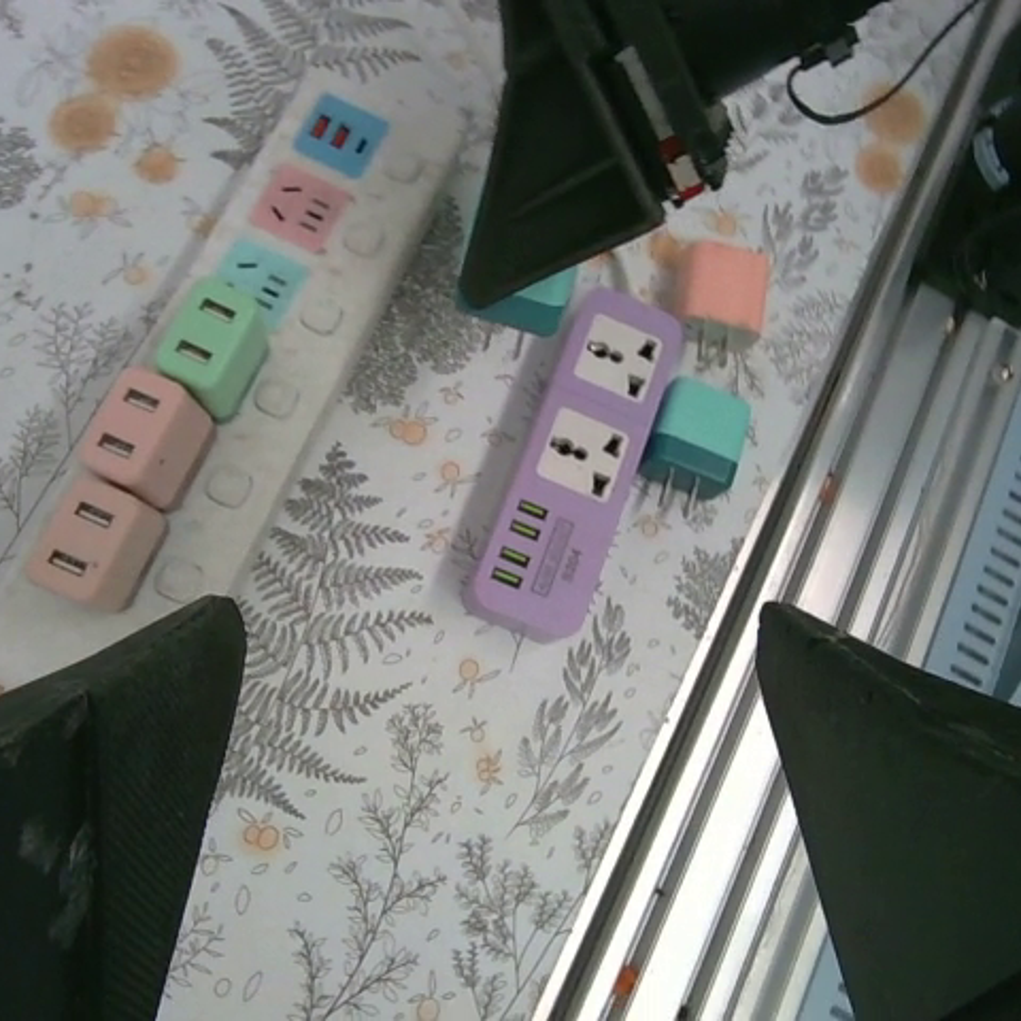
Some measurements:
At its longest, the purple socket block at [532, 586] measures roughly 161 millimetres.
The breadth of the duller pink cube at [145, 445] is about 43 millimetres.
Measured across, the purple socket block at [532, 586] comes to 49 millimetres.
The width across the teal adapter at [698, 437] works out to 43 millimetres.
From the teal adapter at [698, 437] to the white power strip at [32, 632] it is 285 millimetres.
